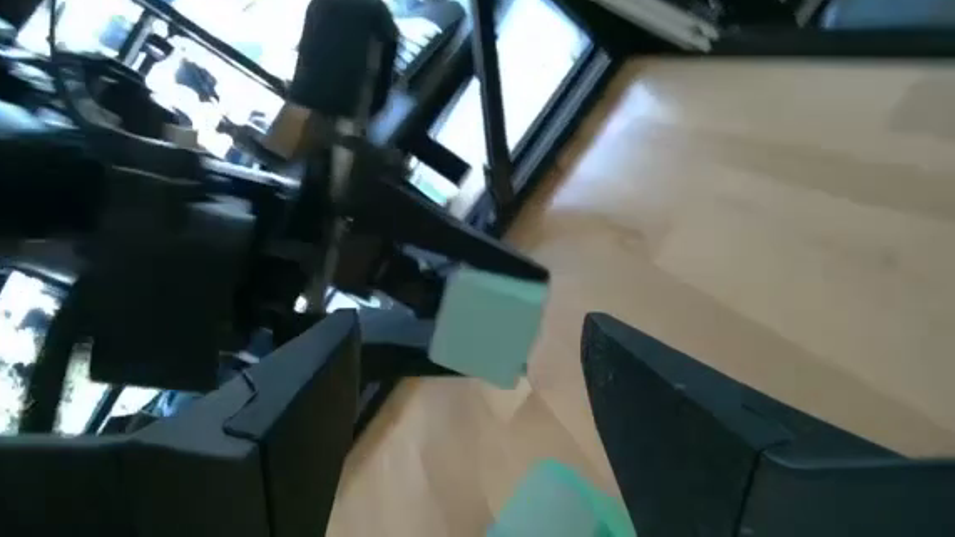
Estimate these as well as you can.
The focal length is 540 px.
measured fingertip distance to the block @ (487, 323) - 6.9 centimetres
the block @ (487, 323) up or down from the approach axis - down
